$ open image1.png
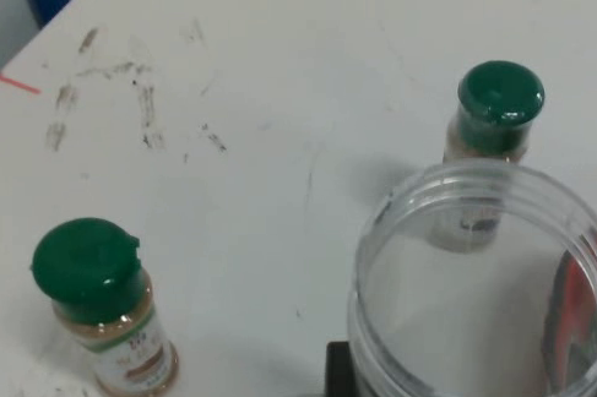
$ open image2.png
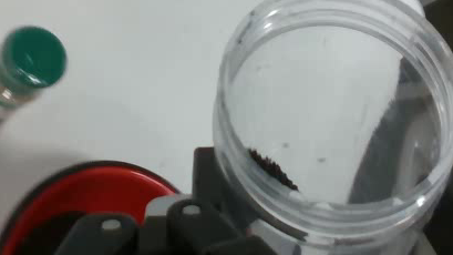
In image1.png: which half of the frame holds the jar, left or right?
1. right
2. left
2
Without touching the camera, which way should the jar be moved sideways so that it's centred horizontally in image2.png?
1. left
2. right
1
